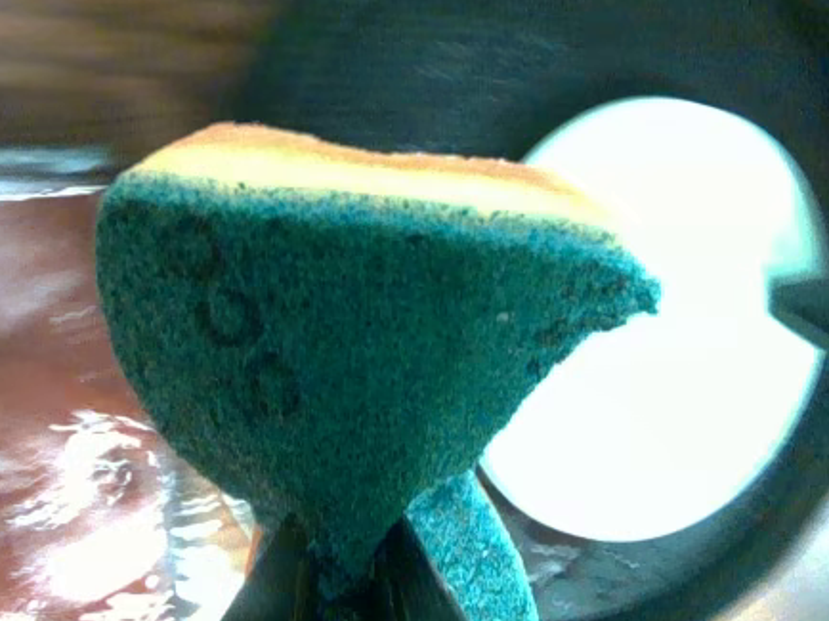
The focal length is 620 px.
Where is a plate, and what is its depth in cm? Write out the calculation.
Position in the image: (665, 325)
Edges: (630, 541), (697, 105)
Size in pixels = √((697 − 630)² + (541 − 105)²) = 441 px
Actual size ≈ 20.9 cm
Distance = focal length × actual size ÷ size in pixels = 620 × 20.9 ÷ 441 = 29.4 cm
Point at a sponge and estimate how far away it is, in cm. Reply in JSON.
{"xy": [360, 325], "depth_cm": 7.0}
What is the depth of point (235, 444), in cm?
7.9
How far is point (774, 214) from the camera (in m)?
0.300
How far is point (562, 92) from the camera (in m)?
0.252
